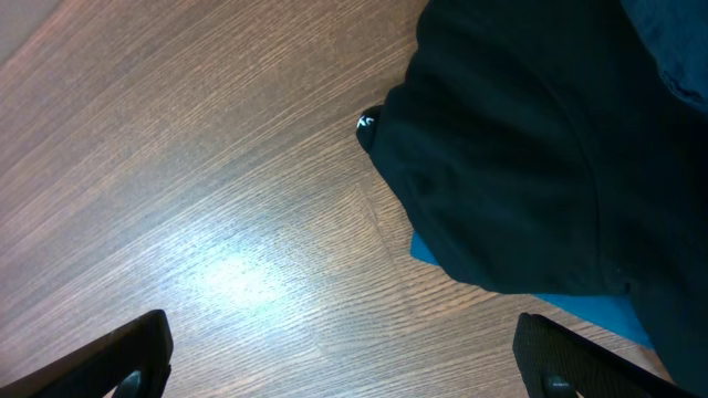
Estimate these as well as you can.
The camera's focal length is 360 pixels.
Which way and how far, on each of its three axes, should the hand travel to reach the black garment at (534, 142)? Use a full sentence.
=> In the end effector's own frame, reaching the black garment at (534, 142) takes a move of 9.7 cm to the right, 2.0 cm up and 11.3 cm forward.
Quick one: is the cloth at (603, 310) leftward of the tool tip? (yes/no)
=> No.
If the hand keeps moving straight where it points, how far until the fingertips are level with the cloth at (603, 310)? Use a full sentence.
=> The axial distance from the jaws to the cloth at (603, 310) is 8.0 cm.
